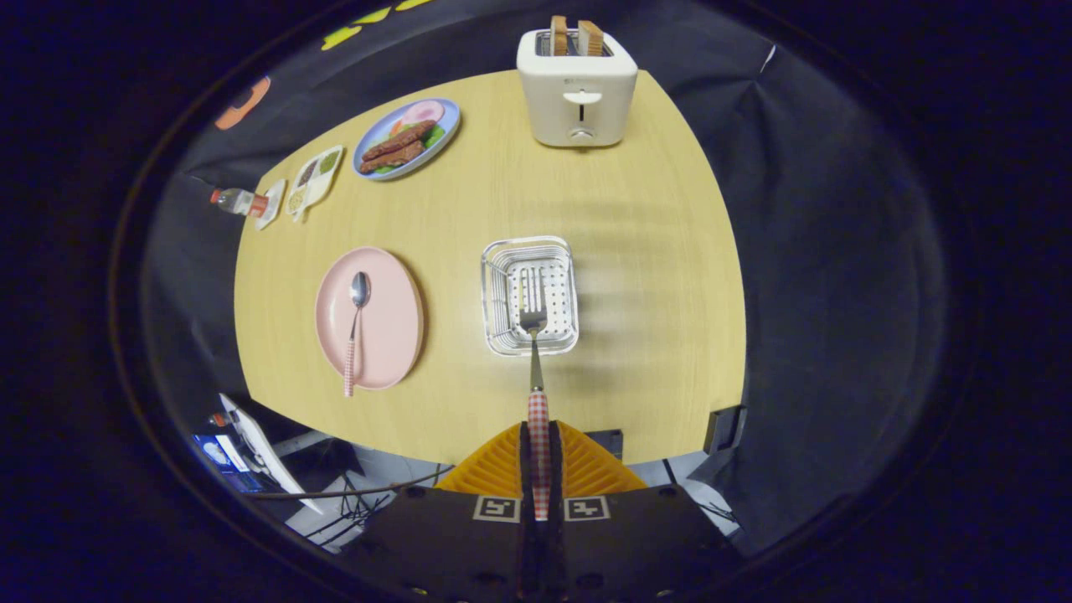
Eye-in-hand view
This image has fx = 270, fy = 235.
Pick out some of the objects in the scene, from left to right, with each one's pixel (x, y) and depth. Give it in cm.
- spoon with checkered handle: [359, 288]; 31.4 cm
- pink plate: [389, 332]; 32.0 cm
- brown grilled meat: [401, 157]; 28.9 cm
- brown grilled meat: [405, 138]; 28.7 cm
- blue oval plate: [447, 126]; 30.9 cm
- silver metal basket: [502, 260]; 25.6 cm

